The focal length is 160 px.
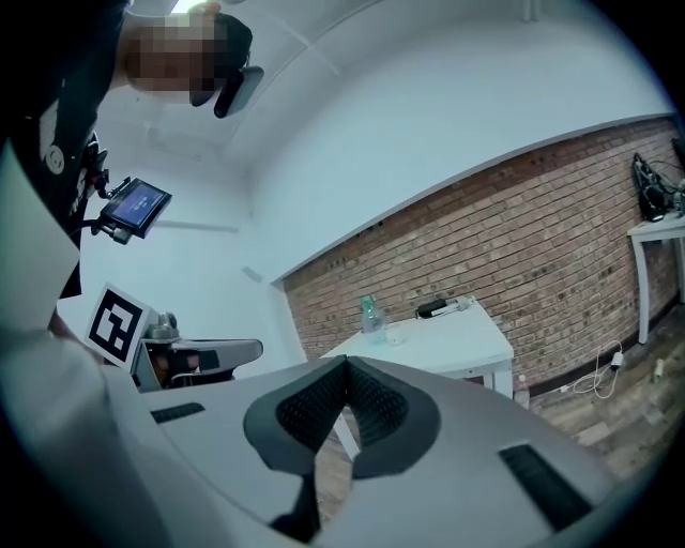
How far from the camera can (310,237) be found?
4.173 ft

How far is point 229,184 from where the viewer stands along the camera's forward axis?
1.616 m

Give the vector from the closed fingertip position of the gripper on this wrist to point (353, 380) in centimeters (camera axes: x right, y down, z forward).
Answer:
(1.2, 1.5, -1.2)

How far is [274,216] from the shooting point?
1.549 metres

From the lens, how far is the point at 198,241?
123.0cm

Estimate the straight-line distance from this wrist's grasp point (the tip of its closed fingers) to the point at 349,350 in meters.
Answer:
0.759

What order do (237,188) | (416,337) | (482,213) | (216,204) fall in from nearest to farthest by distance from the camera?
1. (416,337)
2. (482,213)
3. (216,204)
4. (237,188)

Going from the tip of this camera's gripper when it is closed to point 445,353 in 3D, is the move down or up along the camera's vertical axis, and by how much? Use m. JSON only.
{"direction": "down", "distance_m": 0.187}

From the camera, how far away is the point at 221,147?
1.389 metres

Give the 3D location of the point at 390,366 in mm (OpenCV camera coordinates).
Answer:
(27, 55, 89)

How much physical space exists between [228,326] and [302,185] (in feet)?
4.793

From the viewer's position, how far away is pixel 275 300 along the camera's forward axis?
1.660 meters

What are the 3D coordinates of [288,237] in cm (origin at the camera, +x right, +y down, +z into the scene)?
(-54.0, -37.3, 143.6)

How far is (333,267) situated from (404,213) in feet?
2.253

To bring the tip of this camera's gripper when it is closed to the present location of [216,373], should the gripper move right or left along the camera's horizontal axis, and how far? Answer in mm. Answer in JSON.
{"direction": "left", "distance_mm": 139}

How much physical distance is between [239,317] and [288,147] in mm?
1837

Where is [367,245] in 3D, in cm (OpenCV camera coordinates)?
(15.7, -22.6, 114.7)

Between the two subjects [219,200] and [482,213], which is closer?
[482,213]

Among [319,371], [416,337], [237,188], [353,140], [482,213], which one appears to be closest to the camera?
[319,371]

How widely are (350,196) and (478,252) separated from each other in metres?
0.882

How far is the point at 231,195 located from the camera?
1.615 meters

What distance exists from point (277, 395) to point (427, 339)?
0.653m

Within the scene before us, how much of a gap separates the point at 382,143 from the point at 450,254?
0.838 meters

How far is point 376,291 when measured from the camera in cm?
113.1

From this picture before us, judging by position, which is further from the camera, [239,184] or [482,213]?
[239,184]

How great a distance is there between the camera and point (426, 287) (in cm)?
93.7
